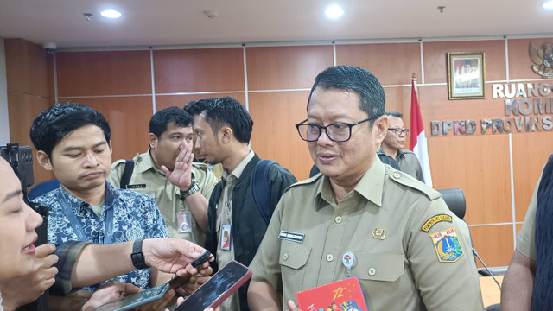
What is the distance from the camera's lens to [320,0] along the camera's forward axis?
396 centimetres

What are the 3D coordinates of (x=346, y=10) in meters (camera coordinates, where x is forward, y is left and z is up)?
(4.30, -0.78, 1.62)

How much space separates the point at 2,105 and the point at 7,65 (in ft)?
1.69

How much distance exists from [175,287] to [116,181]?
1.65 metres

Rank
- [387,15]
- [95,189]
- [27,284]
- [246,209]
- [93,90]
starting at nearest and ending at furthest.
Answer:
[27,284], [95,189], [246,209], [387,15], [93,90]

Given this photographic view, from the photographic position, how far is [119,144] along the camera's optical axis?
17.6ft

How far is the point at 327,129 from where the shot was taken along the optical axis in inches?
49.7

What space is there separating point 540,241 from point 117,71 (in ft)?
17.6

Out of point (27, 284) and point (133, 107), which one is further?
point (133, 107)

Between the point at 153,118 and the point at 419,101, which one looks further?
the point at 419,101

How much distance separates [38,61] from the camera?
5055 mm

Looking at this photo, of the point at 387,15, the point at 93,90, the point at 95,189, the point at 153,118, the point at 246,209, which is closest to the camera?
the point at 95,189

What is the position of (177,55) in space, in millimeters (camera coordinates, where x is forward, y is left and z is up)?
(5410, 1395, 1407)

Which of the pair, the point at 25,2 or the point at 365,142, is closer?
the point at 365,142

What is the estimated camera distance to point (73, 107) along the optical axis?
1.50m

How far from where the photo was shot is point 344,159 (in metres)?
1.27

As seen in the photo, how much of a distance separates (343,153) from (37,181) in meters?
4.90

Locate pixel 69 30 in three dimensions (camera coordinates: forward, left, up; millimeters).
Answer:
(4555, 2456, 1482)

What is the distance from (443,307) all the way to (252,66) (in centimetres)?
481

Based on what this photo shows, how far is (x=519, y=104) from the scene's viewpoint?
5590 mm

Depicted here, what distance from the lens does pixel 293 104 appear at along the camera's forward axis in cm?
553

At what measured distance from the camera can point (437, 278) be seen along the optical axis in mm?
1068

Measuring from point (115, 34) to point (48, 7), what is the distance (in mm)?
1044
